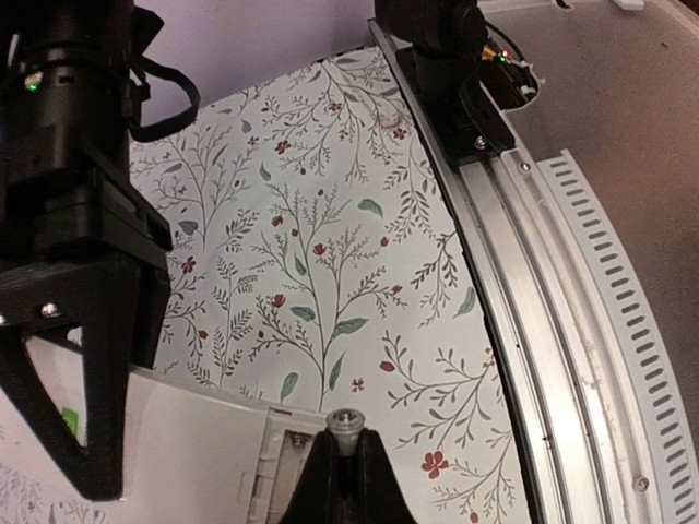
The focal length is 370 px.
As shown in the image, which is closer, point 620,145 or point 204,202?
point 620,145

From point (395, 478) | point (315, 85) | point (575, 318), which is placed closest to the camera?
point (395, 478)

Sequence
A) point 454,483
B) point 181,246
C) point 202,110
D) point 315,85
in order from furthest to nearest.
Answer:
point 202,110 > point 315,85 > point 181,246 > point 454,483

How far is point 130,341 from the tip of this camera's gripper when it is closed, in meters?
0.07

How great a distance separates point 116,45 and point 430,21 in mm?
230

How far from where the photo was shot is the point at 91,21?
10.0 centimetres

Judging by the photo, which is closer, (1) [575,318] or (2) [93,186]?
(2) [93,186]

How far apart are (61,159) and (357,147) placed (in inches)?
12.66

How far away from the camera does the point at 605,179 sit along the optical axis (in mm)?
277

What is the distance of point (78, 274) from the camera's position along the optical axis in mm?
81

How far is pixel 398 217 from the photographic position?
0.32 metres

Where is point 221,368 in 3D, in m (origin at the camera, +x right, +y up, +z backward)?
(-0.107, -0.096, -0.298)

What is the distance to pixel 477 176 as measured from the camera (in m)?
0.32

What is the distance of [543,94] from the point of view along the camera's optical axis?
0.34 metres

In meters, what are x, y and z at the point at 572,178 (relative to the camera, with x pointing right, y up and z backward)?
(0.203, 0.070, -0.287)

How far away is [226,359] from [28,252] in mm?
241

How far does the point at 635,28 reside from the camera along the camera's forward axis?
353 mm

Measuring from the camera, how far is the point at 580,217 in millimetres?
270

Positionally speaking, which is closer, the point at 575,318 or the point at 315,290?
the point at 575,318

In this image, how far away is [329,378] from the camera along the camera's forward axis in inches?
10.70

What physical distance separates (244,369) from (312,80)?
0.36 meters

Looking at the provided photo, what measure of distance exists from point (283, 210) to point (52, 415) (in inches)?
11.33

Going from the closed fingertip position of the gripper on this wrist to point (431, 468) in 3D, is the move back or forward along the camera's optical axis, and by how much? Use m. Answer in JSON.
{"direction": "forward", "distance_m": 0.130}

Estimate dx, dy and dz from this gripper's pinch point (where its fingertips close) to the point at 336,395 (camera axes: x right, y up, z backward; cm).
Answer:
(-0.7, -5.1, -17.2)

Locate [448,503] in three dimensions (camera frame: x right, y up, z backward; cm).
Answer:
(6.9, -16.8, -20.9)

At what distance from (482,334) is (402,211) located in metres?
0.13

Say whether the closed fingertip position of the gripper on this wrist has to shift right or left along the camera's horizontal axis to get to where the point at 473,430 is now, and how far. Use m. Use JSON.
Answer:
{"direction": "right", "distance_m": 0.087}
